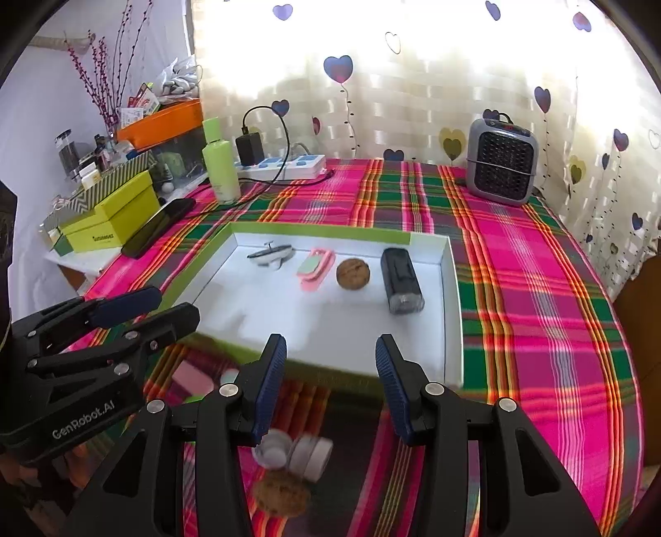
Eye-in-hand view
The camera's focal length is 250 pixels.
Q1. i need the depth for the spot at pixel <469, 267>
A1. 233 mm

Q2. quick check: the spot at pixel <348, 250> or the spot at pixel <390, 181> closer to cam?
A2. the spot at pixel <348, 250>

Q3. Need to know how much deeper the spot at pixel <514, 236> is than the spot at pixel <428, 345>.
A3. 89 mm

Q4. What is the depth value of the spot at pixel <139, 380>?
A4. 73 mm

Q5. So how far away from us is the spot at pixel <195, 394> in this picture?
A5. 140 mm

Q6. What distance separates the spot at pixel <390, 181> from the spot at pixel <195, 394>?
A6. 406 mm

